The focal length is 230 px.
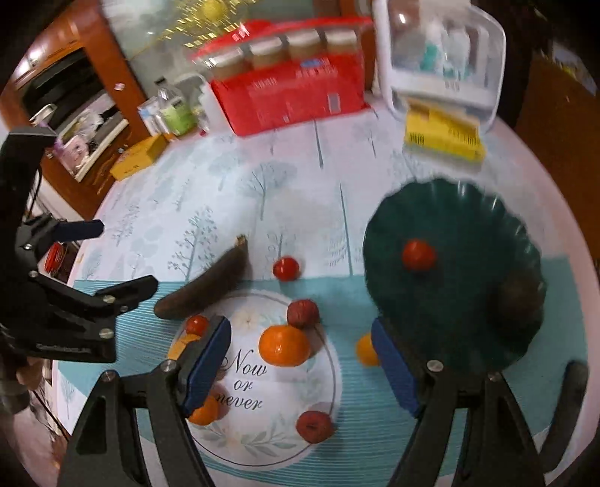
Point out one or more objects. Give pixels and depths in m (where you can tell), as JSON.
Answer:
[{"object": "dark brown round fruit", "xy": [521, 295]}, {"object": "bright orange mandarin", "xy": [283, 345], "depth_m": 0.174}, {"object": "scalloped dark green plate", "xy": [468, 232], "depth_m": 0.222}, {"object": "round white plate", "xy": [330, 370], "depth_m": 0.193}]

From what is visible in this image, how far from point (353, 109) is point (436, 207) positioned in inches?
11.19

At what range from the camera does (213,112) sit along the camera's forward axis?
1.405 feet

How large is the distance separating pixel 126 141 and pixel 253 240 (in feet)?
5.441

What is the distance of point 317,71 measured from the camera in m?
0.299

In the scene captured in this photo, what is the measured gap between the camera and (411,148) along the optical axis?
298mm

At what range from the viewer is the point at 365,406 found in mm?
170

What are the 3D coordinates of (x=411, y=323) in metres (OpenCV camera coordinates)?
(0.100, 0.059, 0.184)

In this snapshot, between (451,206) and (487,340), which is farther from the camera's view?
(451,206)

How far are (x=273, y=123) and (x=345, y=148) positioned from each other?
0.534ft

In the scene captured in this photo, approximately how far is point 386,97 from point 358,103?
0.197 feet

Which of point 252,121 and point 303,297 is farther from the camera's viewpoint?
point 252,121

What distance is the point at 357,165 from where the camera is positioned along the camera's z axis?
31.7cm

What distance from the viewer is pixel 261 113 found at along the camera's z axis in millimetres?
368

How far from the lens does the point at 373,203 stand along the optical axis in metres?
0.275

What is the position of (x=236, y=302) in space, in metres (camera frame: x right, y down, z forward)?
(-0.072, 0.050, 0.245)

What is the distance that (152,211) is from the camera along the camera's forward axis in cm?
36.6

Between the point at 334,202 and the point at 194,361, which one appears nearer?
the point at 194,361
